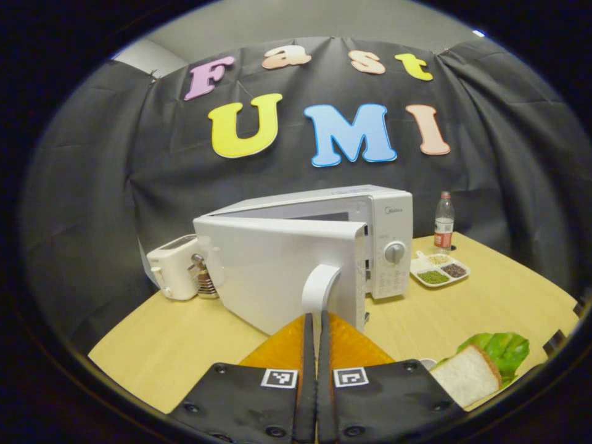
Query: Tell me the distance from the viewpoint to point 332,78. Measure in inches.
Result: Roughly 26.5 inches.
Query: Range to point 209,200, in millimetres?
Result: Roughly 804 millimetres.
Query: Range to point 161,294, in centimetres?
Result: Roughly 53.9 centimetres.
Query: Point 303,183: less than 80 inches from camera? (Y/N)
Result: Y.
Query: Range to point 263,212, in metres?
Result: Roughly 0.364 metres.
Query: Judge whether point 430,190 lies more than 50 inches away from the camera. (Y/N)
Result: N.
